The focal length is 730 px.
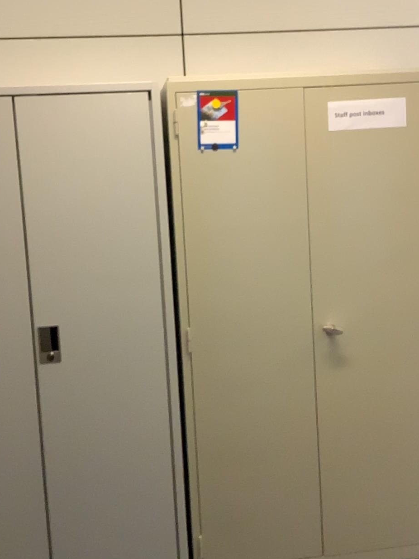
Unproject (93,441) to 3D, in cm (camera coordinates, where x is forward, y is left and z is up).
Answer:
(268, 42, -58)

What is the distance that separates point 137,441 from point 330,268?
3.13 ft

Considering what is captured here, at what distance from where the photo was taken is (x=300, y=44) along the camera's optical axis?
3.07 metres

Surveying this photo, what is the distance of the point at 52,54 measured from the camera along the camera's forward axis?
2.94 metres

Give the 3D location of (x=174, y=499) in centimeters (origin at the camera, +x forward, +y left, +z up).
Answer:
(276, 13, -81)

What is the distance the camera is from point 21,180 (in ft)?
8.23

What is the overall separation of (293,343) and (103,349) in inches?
27.7

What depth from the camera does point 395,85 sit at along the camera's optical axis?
103 inches

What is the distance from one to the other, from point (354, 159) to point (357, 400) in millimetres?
916

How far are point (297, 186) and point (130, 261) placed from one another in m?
0.66

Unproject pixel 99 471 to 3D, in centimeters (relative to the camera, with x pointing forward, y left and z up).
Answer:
(270, 40, -70)

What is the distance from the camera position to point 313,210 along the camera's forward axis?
2664mm

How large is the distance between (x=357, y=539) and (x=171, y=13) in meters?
2.25

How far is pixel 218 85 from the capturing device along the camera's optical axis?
257cm

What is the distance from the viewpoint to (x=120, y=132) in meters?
2.51

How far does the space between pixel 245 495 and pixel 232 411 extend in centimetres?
34

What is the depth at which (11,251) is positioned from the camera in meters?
2.55

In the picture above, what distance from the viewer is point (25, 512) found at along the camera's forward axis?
2704 millimetres
